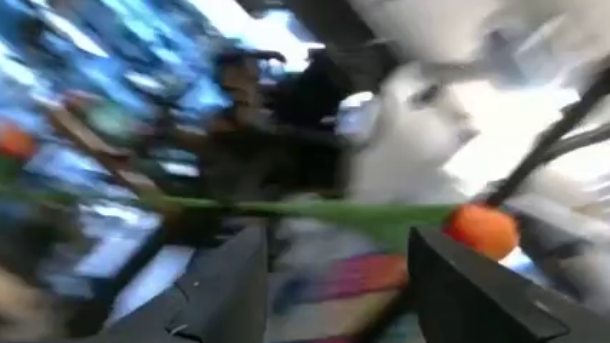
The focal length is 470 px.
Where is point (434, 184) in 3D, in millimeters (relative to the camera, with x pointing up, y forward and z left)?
(-134, 4892, -1349)

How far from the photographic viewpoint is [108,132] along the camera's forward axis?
2.109 metres

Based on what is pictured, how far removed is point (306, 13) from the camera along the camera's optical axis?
473.8 centimetres

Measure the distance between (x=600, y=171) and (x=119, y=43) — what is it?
4.188 m

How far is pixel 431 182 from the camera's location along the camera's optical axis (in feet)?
15.931

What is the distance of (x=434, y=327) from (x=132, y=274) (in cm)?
68.8

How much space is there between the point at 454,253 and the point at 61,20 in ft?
15.552

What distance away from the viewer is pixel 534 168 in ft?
2.647

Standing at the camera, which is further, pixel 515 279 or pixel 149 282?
pixel 149 282

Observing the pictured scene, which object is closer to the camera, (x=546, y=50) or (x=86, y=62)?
(x=546, y=50)

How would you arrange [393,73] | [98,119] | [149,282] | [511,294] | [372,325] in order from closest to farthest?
[511,294], [149,282], [372,325], [98,119], [393,73]

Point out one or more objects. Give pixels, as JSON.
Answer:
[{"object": "held tulip", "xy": [485, 231]}]

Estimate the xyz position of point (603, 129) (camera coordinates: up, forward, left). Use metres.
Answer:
(0.067, 0.746, -0.477)

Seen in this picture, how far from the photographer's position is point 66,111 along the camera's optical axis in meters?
1.957

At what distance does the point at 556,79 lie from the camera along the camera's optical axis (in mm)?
3139

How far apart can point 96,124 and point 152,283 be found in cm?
160.2

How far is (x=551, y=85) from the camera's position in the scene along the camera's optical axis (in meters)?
3.151

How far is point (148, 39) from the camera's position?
14.497ft
